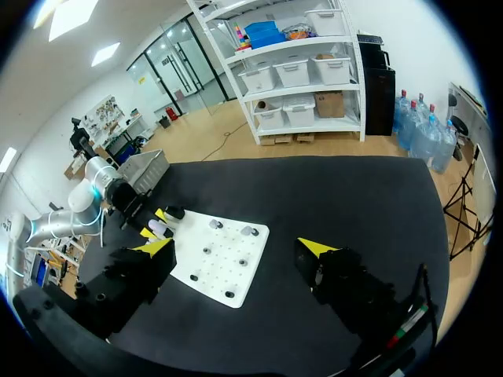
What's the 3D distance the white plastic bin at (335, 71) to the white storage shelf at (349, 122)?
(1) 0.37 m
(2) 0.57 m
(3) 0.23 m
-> 2
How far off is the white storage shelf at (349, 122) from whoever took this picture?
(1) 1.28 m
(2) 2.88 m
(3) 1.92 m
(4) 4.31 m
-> 1
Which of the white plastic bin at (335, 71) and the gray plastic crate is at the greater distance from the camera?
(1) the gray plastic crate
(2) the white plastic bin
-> 2
